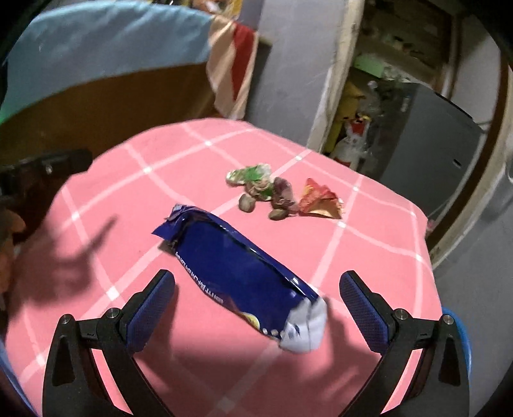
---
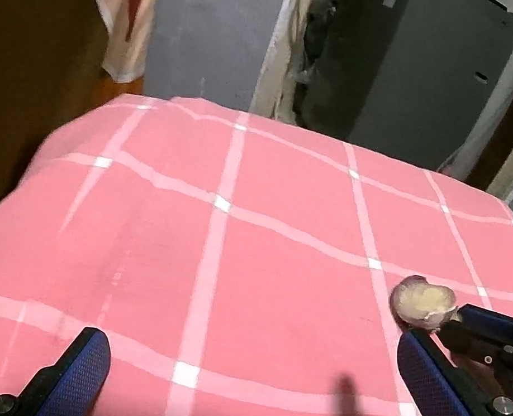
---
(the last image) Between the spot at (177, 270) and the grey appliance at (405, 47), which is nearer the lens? Looks like the spot at (177, 270).
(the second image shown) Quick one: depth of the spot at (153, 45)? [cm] That's 52.7 centimetres.
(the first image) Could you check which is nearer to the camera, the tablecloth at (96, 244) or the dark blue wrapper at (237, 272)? That would be the dark blue wrapper.
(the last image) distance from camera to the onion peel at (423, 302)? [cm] 17.7 centimetres.
